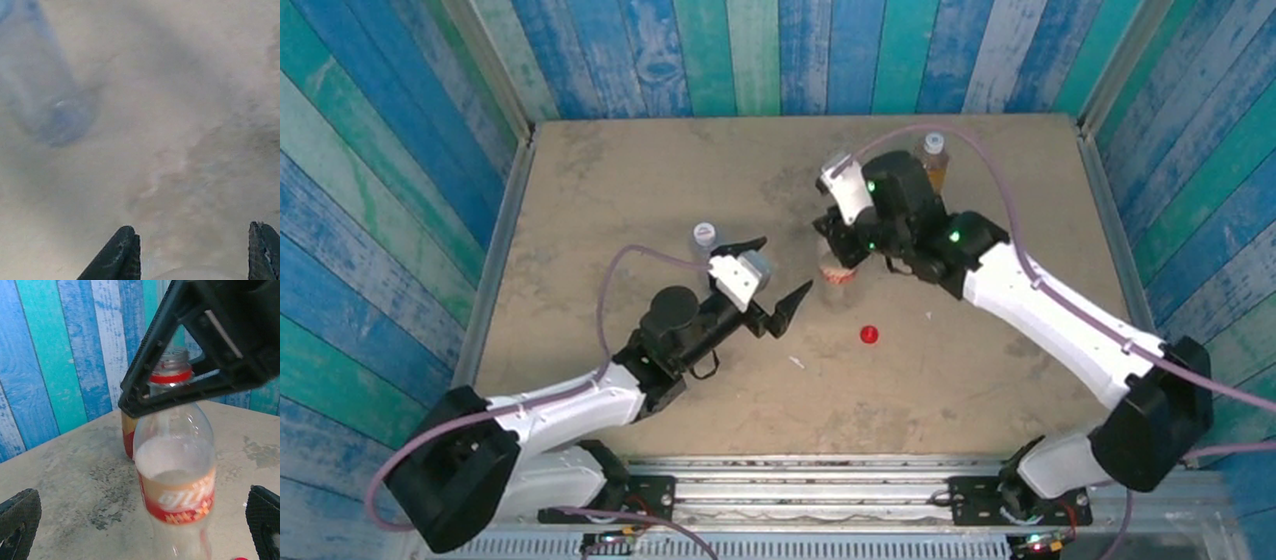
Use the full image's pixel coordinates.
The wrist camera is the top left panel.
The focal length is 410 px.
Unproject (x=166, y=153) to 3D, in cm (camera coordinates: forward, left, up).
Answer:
(35.9, -2.3, -1.1)

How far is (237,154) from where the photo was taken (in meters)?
0.351

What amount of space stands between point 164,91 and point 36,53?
15.4cm

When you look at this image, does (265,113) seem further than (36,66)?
Yes

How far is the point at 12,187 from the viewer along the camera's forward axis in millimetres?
362

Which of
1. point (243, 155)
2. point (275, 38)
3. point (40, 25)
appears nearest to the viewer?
point (40, 25)

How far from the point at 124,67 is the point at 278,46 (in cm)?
15.4

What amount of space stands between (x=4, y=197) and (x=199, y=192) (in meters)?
0.162

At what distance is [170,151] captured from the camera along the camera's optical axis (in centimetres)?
35.9

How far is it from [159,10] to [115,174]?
0.179 meters

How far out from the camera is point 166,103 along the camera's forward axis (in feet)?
1.235

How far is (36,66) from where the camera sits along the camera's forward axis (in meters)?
0.262

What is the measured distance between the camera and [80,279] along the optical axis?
0.236 feet

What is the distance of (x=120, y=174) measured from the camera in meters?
0.356

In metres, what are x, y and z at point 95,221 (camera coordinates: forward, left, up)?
(0.343, 0.035, -0.065)

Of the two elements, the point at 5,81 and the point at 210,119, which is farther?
the point at 210,119

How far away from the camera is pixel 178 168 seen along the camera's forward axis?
35.2cm
